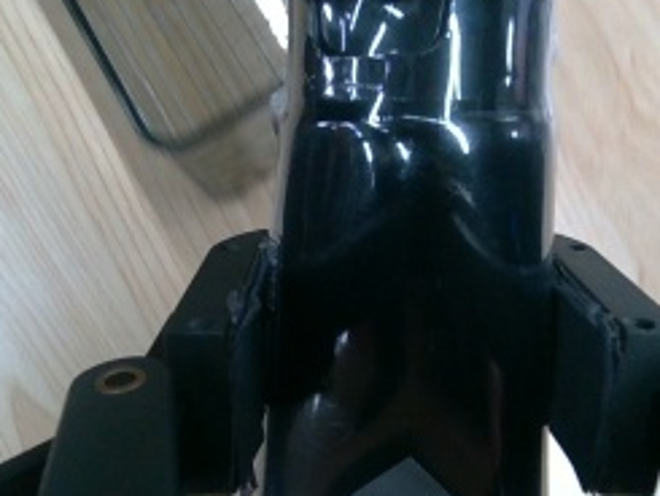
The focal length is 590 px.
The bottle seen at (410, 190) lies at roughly 7.8 centimetres from the camera.
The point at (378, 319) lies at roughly 8.0 centimetres from the camera.
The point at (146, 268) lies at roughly 22.8 centimetres from the camera.
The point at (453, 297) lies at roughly 7.9 centimetres from the camera.
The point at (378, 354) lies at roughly 8.1 centimetres from the camera.
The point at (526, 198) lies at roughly 8.2 centimetres from the camera.
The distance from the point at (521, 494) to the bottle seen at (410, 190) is 4.6 centimetres.
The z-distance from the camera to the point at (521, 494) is 8.3 centimetres.
